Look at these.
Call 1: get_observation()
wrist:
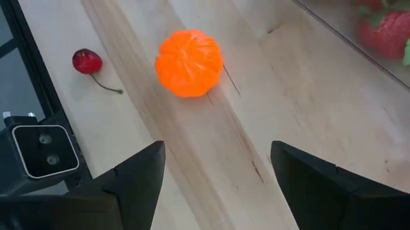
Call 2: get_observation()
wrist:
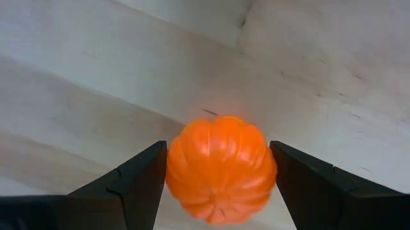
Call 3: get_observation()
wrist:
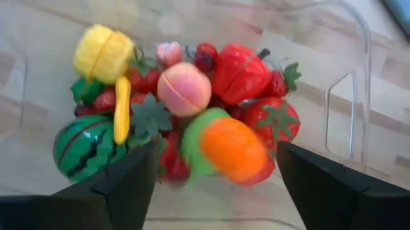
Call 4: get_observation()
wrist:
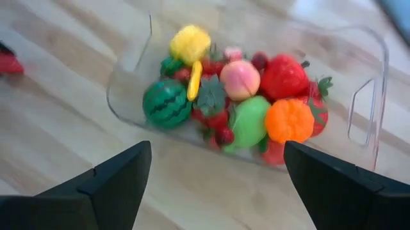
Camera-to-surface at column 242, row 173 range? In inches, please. About 11.2 inches.
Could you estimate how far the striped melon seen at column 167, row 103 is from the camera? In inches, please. About 9.4 inches.
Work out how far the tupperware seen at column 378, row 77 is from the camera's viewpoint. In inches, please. About 12.6 inches.
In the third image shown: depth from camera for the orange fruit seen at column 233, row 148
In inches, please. About 6.9 inches.
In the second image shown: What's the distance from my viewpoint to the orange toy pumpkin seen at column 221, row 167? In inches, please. About 3.4 inches.
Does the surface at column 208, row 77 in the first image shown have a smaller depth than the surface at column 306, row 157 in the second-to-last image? No.
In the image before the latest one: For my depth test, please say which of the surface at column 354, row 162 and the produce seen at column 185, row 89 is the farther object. The surface at column 354, row 162.
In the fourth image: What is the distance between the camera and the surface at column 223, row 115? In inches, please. About 10.0 inches.
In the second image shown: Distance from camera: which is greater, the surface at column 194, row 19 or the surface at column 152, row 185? The surface at column 194, row 19.
